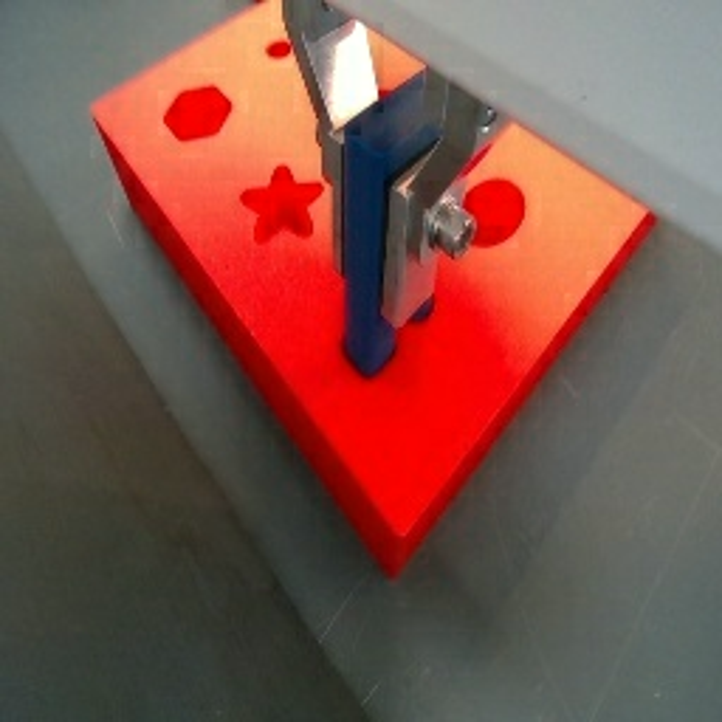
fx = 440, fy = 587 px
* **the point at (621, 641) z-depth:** 0.172 m
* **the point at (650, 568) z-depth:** 0.183 m
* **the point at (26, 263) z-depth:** 0.228 m
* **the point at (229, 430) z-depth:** 0.209 m
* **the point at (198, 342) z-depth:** 0.229 m
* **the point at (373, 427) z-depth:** 0.156 m
